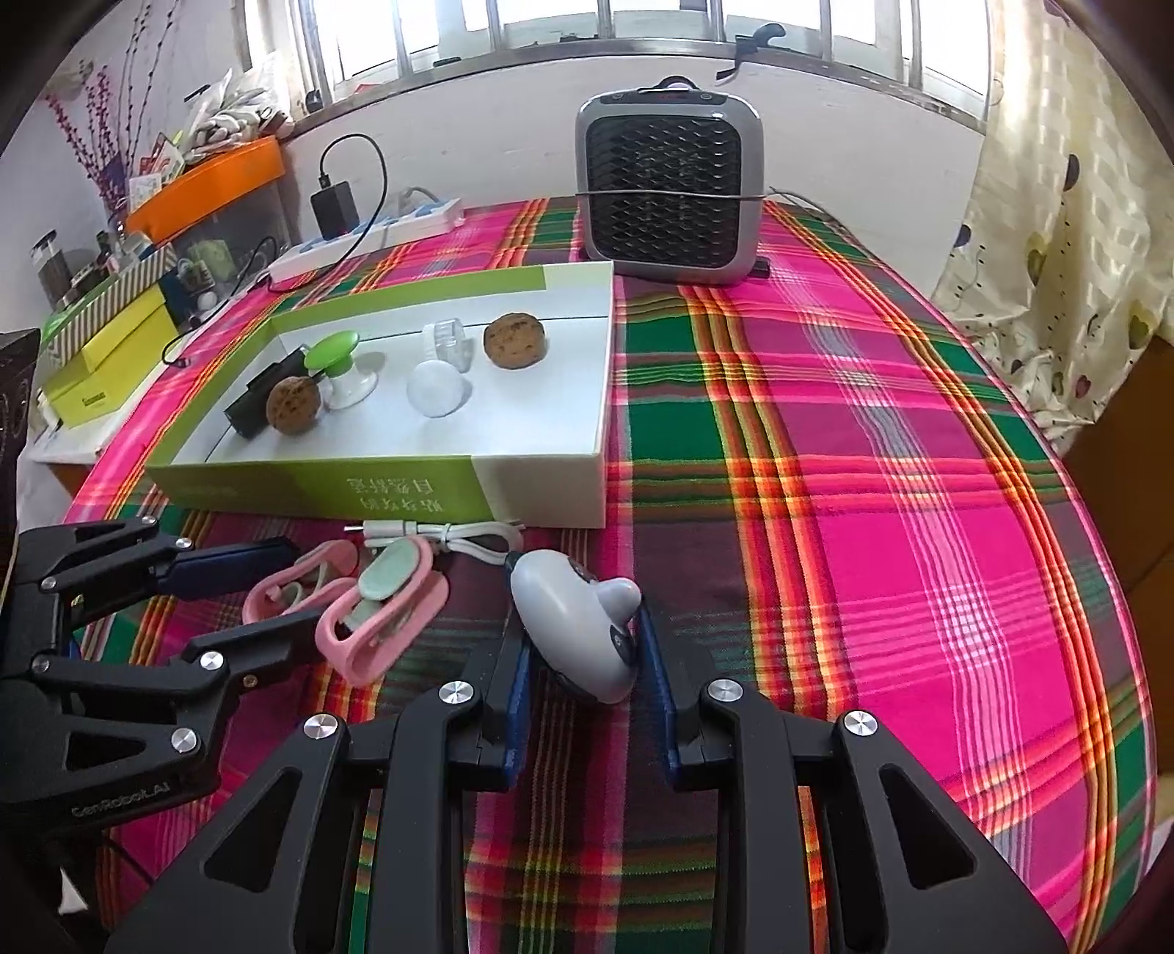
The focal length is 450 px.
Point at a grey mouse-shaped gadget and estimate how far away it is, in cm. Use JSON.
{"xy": [573, 617], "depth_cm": 9.7}
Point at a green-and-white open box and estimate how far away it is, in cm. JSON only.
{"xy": [544, 485], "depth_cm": 13.5}
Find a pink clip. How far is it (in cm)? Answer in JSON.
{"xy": [294, 588], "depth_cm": 13.3}
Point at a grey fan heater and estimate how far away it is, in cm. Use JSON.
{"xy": [668, 195], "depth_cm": 22.1}
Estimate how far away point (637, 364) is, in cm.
21.2
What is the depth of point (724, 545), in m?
0.14
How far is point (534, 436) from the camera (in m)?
0.18
